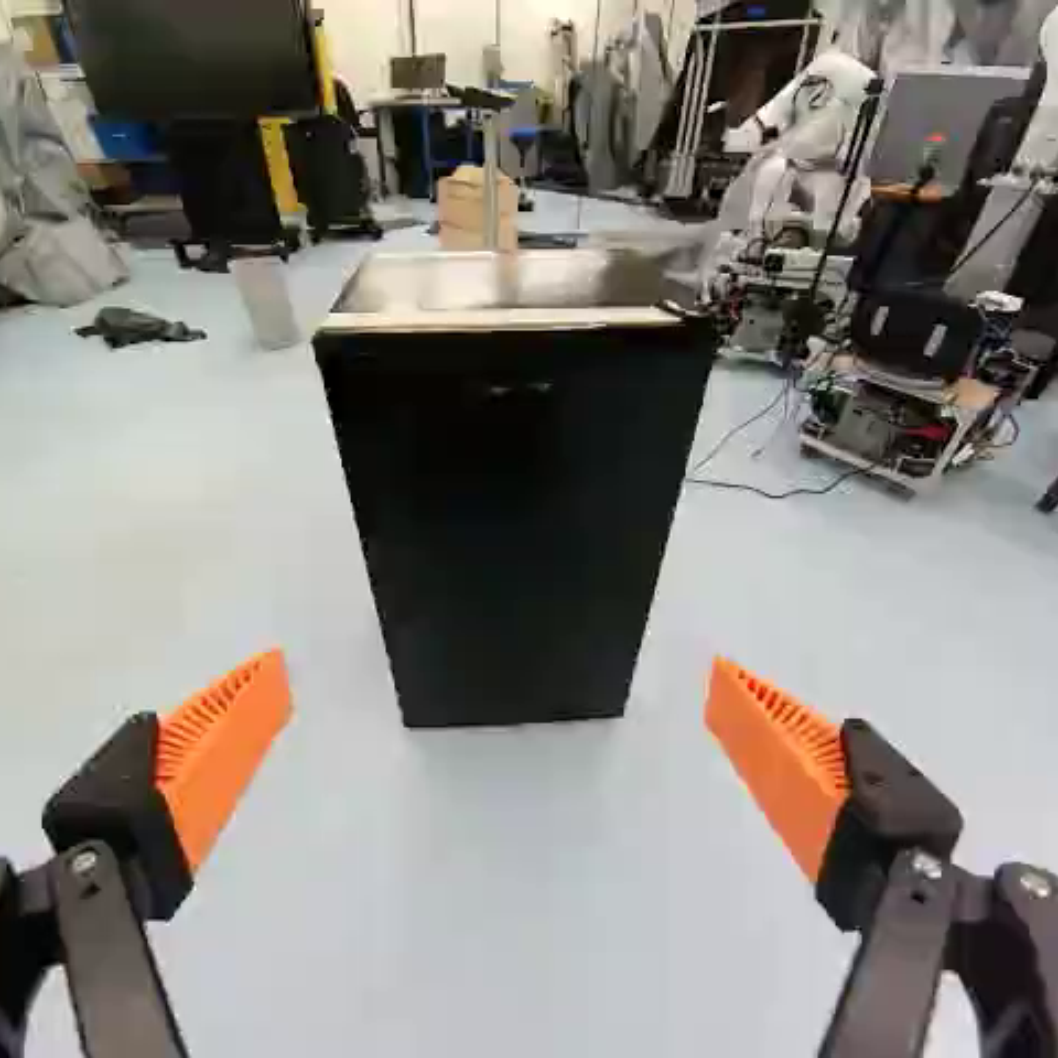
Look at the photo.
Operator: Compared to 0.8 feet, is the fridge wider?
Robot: Yes
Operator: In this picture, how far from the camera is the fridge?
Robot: ~2.4 feet
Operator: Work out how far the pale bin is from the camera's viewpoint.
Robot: ~8.6 feet
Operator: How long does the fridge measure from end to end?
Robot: ~2.8 feet
